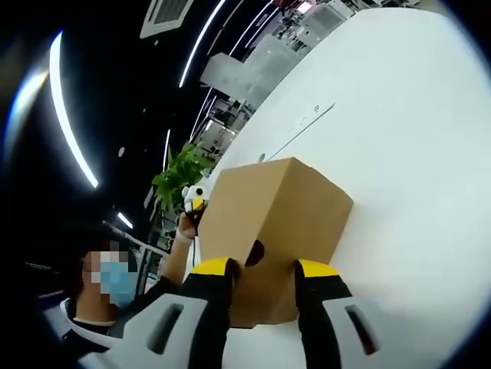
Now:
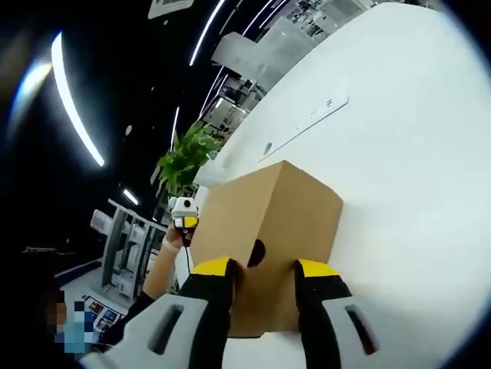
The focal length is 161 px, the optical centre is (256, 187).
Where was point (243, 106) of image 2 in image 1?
[232, 127]
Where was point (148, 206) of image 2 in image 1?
[143, 230]
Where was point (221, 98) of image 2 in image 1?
[210, 120]
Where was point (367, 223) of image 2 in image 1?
[364, 222]
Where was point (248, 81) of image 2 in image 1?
[236, 101]
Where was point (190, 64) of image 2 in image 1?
[180, 86]
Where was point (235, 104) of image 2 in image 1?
[224, 125]
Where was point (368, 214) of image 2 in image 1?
[365, 213]
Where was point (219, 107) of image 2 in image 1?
[209, 129]
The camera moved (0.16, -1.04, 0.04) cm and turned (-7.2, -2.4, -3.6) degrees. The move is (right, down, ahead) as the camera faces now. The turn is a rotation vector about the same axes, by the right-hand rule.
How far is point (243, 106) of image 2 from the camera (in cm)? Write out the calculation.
Same point in image 1: (232, 127)
Lens distortion: too large to triangulate
Depth: about 442.8 cm
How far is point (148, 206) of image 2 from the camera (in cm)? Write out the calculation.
Same point in image 1: (143, 230)
Lens distortion: too large to triangulate
Depth: about 364.2 cm
